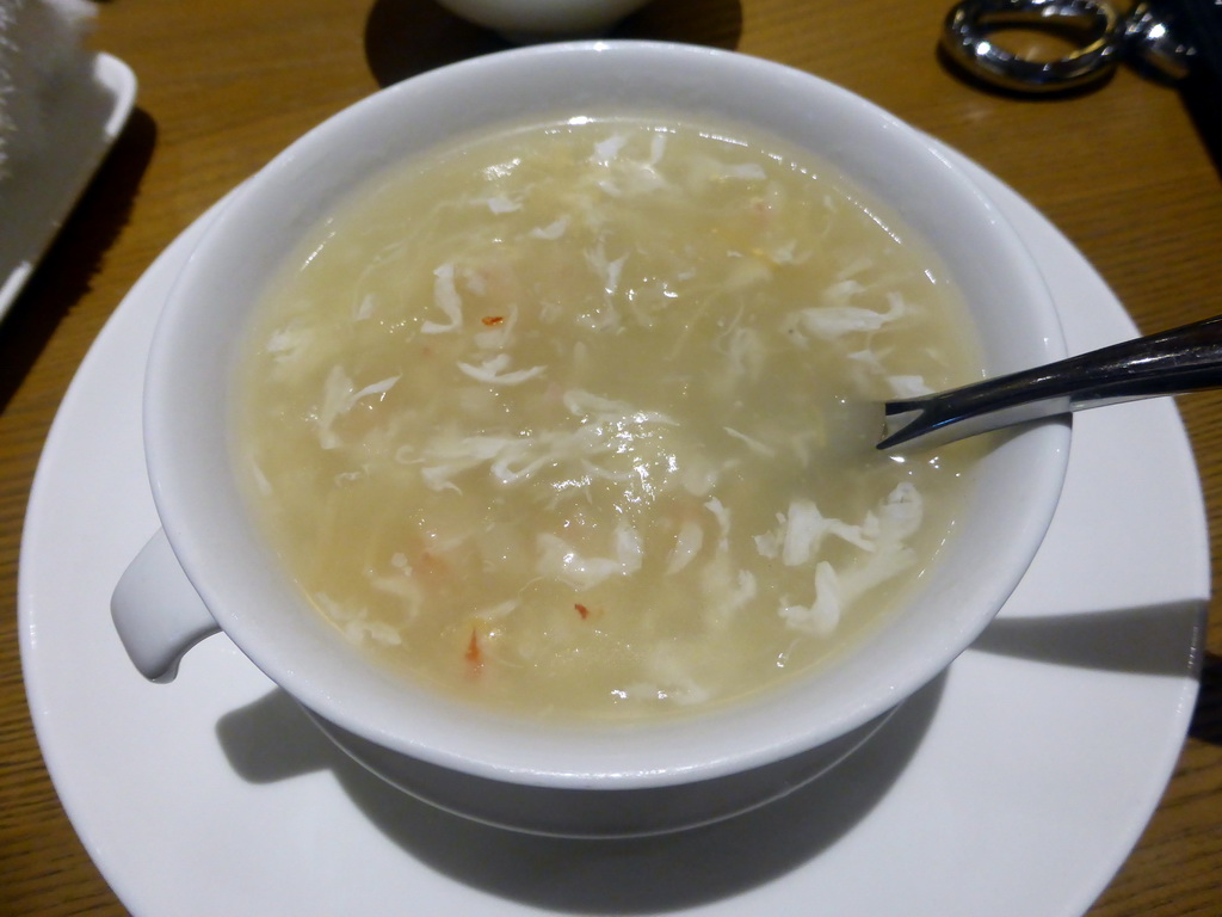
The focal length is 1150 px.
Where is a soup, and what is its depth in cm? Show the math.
Position in the image: (602, 416)
Edges: (241, 435), (974, 373)
Apparent span = √((974 − 241)² + (435 − 373)²) = 736 px
Real span ≈ 10.4 cm
Depth = focal length × real span ÷ apparent span = 1150 × 10.4 ÷ 736 = 16.2 cm
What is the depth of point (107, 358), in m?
0.18
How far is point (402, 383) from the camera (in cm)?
16.6
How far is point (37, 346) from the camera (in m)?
0.21
